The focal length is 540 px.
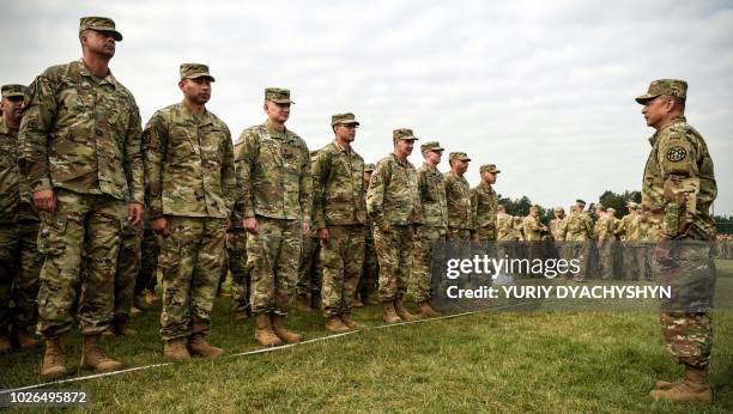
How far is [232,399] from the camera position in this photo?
3816 millimetres

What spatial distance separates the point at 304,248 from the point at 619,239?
13.4 m

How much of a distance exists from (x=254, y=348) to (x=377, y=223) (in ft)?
9.50

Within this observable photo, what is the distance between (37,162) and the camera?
4.35 meters

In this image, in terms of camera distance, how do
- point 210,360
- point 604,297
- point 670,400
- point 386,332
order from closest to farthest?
point 670,400 → point 210,360 → point 386,332 → point 604,297

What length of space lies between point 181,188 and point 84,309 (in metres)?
1.35

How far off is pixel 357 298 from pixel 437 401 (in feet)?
21.6

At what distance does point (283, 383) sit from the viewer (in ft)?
13.7

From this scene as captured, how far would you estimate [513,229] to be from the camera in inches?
829

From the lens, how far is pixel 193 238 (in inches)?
202

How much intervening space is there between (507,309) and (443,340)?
345 cm

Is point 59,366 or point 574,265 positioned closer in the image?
point 59,366

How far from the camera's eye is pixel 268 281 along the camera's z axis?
5930mm

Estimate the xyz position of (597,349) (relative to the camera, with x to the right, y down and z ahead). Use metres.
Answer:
(2.37, 1.47, 5.52)

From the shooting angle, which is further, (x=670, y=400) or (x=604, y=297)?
(x=604, y=297)

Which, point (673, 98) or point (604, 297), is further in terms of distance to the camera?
point (604, 297)

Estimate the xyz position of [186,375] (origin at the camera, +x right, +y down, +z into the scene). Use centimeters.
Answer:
(-148, 138, 440)

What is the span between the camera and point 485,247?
1154 cm

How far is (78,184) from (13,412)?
1784 millimetres

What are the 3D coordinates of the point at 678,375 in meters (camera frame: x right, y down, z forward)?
(2.72, 1.47, 4.69)

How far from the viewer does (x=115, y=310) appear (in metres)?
6.29

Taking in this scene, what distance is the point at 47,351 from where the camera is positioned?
443 centimetres

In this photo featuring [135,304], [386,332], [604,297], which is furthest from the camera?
[604,297]
